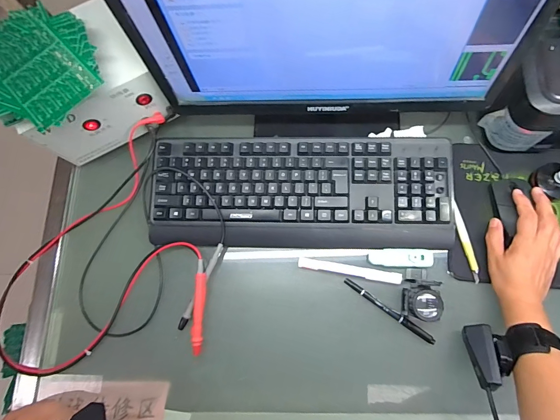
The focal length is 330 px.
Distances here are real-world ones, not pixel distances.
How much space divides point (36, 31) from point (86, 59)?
0.07m

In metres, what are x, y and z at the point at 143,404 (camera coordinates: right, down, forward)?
(-0.182, 0.263, 0.454)

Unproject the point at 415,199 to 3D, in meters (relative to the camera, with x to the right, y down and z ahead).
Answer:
(0.188, -0.014, 0.442)

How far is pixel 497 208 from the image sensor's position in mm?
435

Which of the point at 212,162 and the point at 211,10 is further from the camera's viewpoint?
the point at 212,162

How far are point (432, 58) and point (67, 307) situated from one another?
0.59 m

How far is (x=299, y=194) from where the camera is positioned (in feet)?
1.50

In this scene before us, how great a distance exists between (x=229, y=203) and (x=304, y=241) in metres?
0.12

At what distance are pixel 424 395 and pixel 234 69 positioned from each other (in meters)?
0.48

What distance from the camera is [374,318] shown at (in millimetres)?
445

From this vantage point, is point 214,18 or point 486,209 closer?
point 214,18

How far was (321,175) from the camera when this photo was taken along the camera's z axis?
1.504 ft

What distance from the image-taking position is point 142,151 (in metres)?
0.52

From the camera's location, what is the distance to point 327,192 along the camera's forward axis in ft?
1.50

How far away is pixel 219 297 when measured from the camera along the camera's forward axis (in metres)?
0.46

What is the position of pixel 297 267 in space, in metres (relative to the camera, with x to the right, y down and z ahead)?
(0.026, 0.082, 0.461)

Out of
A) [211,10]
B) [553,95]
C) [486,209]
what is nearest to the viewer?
[211,10]

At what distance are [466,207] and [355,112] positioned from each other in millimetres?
223

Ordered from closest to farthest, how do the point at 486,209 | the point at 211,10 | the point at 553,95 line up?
the point at 211,10 → the point at 553,95 → the point at 486,209

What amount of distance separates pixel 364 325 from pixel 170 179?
1.132ft

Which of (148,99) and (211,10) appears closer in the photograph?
(211,10)

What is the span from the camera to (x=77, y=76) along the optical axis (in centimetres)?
38.5

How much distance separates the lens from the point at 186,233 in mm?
481
